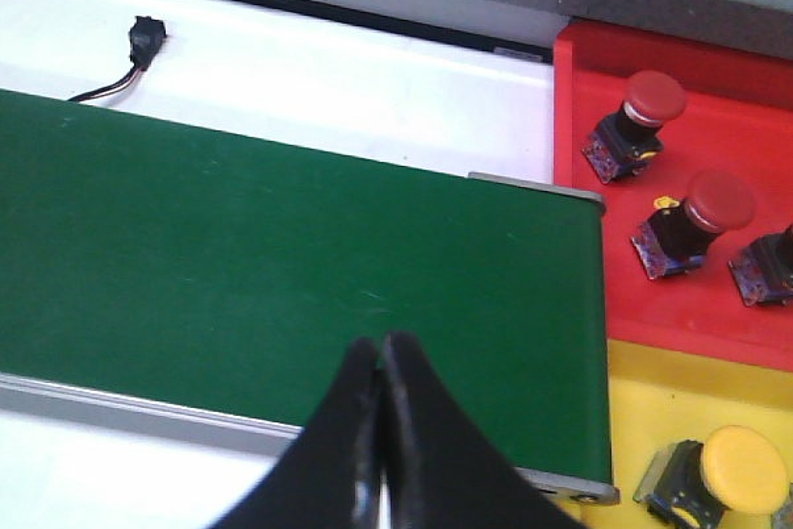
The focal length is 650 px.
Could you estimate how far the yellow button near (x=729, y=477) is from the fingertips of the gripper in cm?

23.6 cm.

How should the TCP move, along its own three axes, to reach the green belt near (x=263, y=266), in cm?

6.0 cm left, then 6.6 cm down, then 18.9 cm forward.

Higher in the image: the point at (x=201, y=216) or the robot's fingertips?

The point at (x=201, y=216).

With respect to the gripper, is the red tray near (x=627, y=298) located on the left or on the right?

Right.

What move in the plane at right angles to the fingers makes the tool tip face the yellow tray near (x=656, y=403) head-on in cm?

15.6 cm right, then 16.3 cm down.

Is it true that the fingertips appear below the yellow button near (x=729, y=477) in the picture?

No.

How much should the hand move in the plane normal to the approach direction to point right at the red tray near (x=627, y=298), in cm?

15.2 cm right, then 12.2 cm down.

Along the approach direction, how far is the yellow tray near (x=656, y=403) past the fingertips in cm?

21.4 cm.

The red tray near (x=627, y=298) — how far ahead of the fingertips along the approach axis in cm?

26.3 cm.

